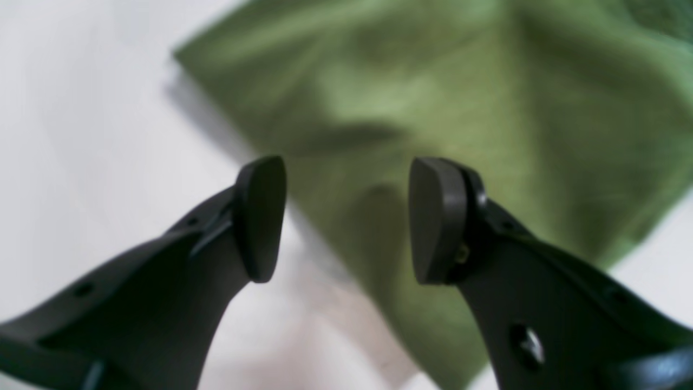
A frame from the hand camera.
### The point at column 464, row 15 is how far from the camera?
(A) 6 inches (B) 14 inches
A

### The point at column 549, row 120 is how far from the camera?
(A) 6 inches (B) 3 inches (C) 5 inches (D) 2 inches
A

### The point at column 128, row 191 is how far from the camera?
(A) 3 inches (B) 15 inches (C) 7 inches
C

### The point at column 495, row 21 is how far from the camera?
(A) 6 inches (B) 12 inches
A

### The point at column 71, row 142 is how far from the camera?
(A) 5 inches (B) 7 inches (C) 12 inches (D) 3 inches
B

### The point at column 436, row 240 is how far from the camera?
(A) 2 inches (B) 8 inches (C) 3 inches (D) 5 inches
C

